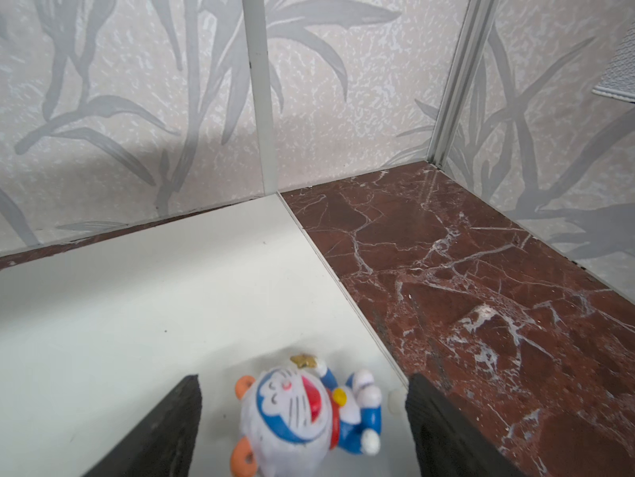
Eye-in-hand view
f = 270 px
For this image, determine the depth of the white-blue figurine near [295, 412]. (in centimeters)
8.0
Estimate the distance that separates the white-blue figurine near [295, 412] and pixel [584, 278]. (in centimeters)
46.4
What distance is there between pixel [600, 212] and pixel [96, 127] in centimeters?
75.1
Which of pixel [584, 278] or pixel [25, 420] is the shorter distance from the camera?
pixel [25, 420]
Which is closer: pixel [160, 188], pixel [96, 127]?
pixel [96, 127]
